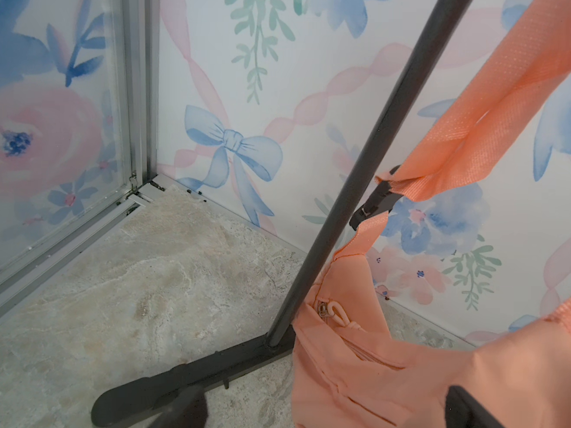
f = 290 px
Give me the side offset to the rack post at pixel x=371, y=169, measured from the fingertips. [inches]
Looks like 1.1 in right.
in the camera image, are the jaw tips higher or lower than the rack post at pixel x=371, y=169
In the camera image, the jaw tips appear lower than the rack post at pixel x=371, y=169.
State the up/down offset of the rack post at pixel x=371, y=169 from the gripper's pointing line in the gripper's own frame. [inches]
Around 1.6 in up, I think.
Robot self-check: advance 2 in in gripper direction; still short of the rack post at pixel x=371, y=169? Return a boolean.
true
